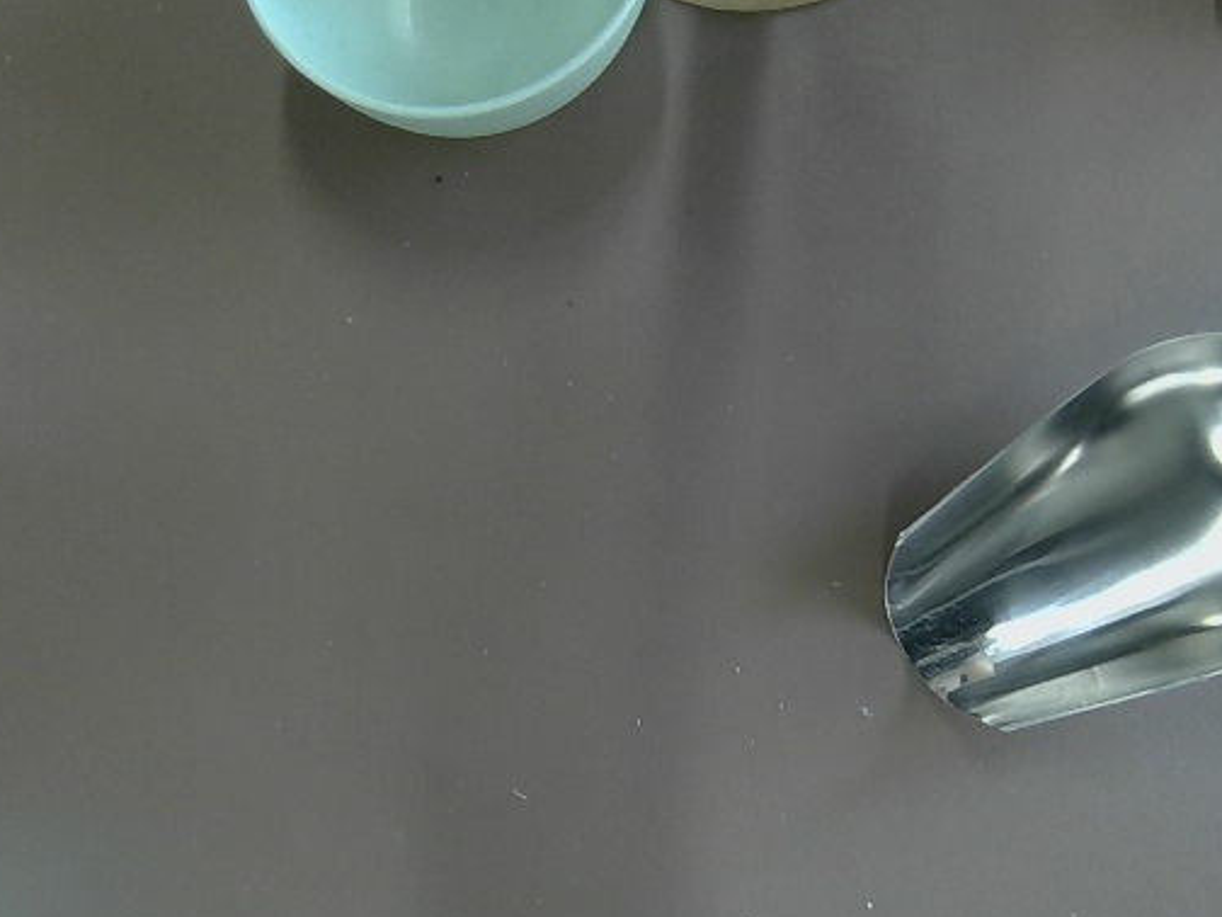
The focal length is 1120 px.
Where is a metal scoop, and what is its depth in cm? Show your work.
Location: (1145, 539)
Edge pixels: (1126, 359), (1218, 674)
Size in pixels = sqrt((1218 - 1126)**2 + (674 - 359)**2) = 328 px
True size ~ 9.9 cm
Depth = focal length * true size / size in pixels = 1120 * 9.9 / 328 = 33.8 cm
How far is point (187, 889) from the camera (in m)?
0.39
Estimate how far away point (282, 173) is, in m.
0.40
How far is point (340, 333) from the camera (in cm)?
39.3
